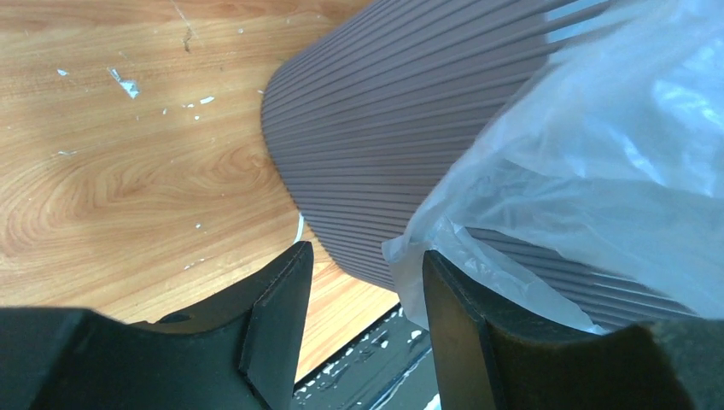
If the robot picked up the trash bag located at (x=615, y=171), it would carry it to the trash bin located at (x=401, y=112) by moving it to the left in the frame.
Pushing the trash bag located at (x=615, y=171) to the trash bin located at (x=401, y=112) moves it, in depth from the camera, farther
